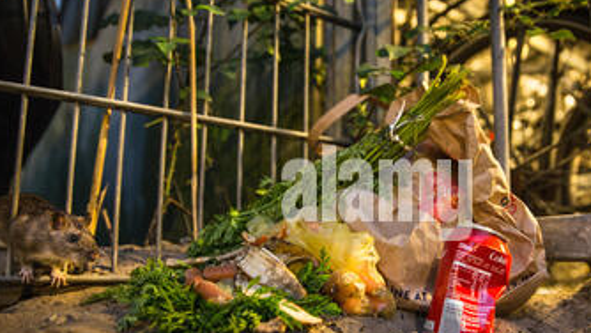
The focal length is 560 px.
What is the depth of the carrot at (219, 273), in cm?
48.6
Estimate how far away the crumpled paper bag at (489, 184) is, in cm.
54.4
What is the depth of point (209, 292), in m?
0.45
